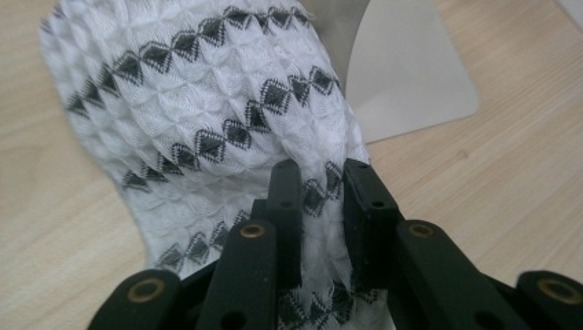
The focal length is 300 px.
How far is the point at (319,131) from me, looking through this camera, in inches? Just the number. 3.7
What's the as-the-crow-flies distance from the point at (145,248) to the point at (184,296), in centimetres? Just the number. 5.3
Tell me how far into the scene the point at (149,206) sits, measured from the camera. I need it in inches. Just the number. 4.0
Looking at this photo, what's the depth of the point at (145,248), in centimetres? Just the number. 10.5
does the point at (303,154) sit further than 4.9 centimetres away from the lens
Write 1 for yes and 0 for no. 1
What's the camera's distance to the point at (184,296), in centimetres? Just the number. 6.1
